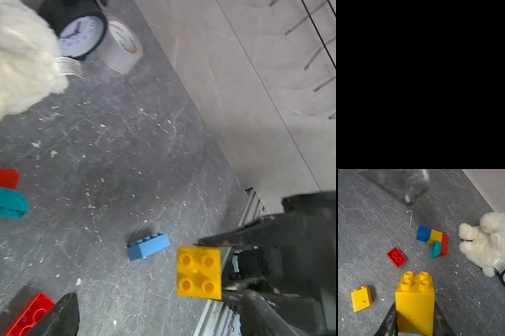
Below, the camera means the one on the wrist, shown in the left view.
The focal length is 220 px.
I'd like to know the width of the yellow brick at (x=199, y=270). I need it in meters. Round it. roughly 0.03 meters
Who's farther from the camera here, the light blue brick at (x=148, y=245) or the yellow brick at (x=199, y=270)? the light blue brick
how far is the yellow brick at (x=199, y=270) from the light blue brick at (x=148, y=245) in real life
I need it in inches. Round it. roughly 7 inches
